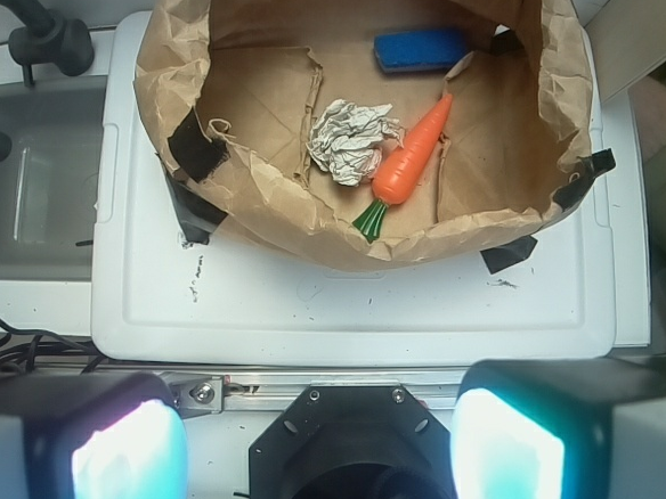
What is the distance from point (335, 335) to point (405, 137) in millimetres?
160

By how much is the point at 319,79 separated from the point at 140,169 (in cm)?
16.1

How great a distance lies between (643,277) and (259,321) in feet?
1.027

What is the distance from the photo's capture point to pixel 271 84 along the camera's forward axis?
0.997 feet

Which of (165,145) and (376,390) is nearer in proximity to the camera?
(165,145)

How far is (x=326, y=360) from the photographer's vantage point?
28.0 cm

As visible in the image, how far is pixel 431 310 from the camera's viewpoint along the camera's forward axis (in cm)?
28.9

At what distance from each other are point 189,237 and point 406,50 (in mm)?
222

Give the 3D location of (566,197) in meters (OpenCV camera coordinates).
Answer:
(0.108, -0.024, 0.177)

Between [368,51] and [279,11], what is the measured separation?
78 mm

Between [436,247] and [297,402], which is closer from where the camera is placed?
[436,247]

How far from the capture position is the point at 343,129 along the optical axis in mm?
273

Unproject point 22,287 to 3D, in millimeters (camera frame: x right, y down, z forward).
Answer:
(-256, 31, 279)

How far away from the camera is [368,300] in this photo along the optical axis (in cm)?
28.7

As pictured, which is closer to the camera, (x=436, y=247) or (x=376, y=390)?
(x=436, y=247)

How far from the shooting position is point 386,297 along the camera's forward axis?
0.946 feet

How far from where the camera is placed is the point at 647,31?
10.05 inches

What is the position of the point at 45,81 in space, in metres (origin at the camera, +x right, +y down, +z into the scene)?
(-0.257, -0.153, 0.306)

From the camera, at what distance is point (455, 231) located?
6.62 inches

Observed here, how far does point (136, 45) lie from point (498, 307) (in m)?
0.369

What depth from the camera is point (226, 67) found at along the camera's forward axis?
11.92 inches
